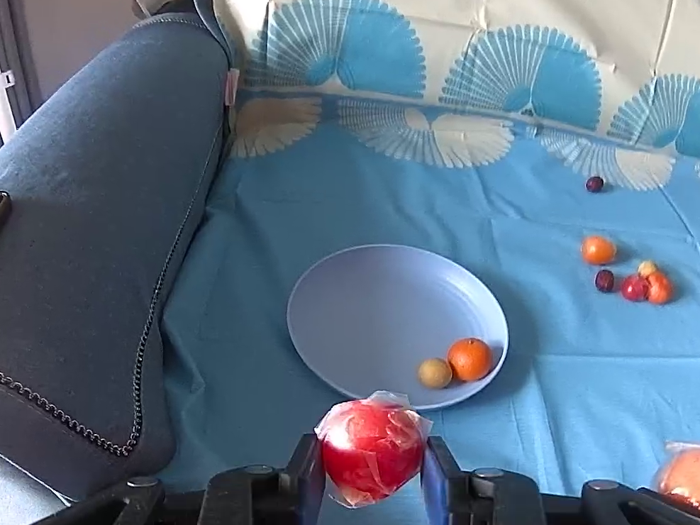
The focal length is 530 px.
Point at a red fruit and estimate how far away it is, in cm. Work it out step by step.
Pixel: (372, 443)
Edges: (365, 400), (386, 496)
Size in pixels = √((386 − 365)² + (496 − 400)²) = 98 px
Actual size ≈ 2.8 cm
Depth = focal length × actual size ÷ size in pixels = 530 × 2.8 ÷ 98 = 15.1 cm
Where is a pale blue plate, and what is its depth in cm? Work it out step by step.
Pixel: (368, 312)
Edges: (288, 305), (507, 345)
Size in pixels = √((507 − 288)² + (345 − 305)²) = 223 px
Actual size ≈ 19.9 cm
Depth = focal length × actual size ÷ size in pixels = 530 × 19.9 ÷ 223 = 47.3 cm
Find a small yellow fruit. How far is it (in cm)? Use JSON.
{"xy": [435, 373], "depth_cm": 43.3}
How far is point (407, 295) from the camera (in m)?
0.514
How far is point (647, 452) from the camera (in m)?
0.415
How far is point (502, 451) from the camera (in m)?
0.410
